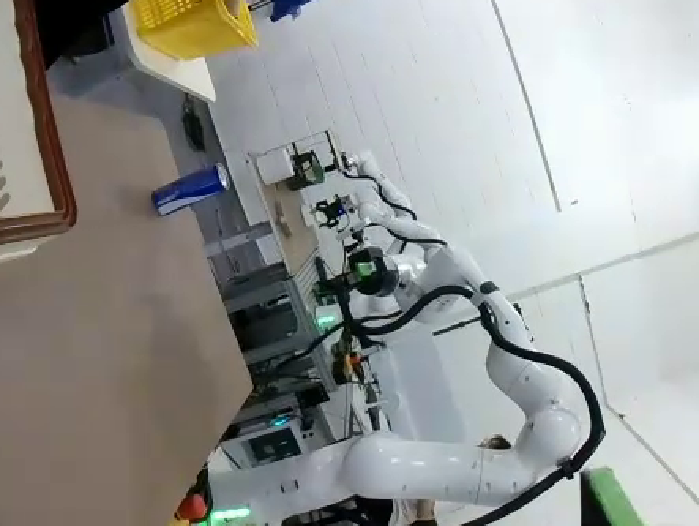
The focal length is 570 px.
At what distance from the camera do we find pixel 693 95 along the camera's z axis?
3406mm

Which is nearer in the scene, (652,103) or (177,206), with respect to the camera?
(177,206)

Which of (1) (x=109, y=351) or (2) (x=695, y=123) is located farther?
(2) (x=695, y=123)

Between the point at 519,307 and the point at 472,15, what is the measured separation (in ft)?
6.64

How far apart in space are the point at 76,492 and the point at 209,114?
3565 mm

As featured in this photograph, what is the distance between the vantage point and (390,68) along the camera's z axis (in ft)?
11.91

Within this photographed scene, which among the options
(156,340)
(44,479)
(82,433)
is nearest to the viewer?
(44,479)

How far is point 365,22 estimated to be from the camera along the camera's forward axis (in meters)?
3.58

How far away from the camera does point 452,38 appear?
3.55 m

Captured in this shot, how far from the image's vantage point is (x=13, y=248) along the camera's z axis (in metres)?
0.30

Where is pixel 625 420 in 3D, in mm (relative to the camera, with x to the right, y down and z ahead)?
(1968, 1104, 3641)

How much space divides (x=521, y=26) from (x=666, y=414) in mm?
2858

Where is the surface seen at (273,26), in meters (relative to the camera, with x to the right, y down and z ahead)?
(-0.526, -1.602, 3.637)

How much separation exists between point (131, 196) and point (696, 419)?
12.279 feet

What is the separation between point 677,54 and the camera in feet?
11.03

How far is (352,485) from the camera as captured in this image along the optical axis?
954 millimetres

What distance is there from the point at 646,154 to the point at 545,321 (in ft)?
4.56

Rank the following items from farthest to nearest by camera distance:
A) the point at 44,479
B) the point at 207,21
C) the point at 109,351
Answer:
the point at 207,21 → the point at 109,351 → the point at 44,479

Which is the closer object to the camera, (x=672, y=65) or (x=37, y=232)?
(x=37, y=232)

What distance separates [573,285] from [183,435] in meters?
3.44

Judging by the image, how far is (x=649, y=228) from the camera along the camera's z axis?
3638mm

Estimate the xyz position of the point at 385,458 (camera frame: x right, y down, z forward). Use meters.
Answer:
(0.061, 0.339, 0.952)

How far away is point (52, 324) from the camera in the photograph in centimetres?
60.4
